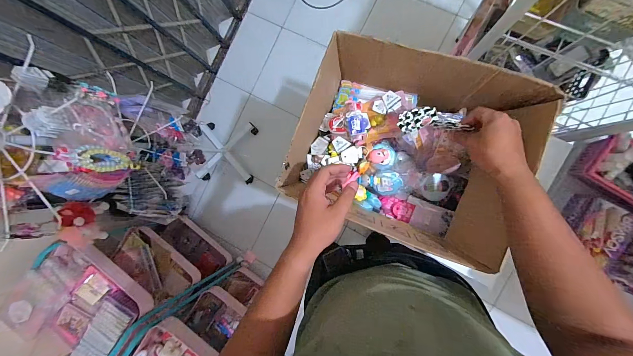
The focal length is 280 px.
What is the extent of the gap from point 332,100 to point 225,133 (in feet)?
3.261

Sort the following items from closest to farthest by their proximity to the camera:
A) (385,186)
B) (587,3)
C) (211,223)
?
(587,3)
(385,186)
(211,223)

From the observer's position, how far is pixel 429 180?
651mm

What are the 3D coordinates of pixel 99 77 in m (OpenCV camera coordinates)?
(-0.794, -0.368, 1.008)

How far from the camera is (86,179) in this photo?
1.849ft

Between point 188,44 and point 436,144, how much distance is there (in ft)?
4.189

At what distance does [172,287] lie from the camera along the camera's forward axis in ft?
3.674

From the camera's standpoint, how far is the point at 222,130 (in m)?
1.523

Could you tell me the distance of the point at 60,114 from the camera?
1.611 feet

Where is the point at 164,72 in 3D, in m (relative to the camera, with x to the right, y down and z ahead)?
(-0.701, -0.488, 1.273)

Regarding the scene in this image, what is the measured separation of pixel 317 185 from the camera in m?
0.429

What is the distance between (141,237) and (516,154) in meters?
1.245

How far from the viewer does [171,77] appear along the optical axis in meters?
1.326

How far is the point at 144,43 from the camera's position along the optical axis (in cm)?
111.8

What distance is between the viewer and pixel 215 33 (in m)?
1.439

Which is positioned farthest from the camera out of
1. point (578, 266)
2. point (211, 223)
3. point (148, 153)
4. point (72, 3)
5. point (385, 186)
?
point (211, 223)

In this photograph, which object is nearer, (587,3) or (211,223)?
(587,3)

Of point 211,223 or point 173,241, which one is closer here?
point 173,241

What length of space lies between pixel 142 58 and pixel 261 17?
683 mm

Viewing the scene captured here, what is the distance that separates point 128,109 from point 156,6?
57.4 cm

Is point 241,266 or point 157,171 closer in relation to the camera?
point 157,171

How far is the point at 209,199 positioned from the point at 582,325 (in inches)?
58.71

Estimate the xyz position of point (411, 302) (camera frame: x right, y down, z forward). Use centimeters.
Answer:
(12.4, 16.4, 36.2)
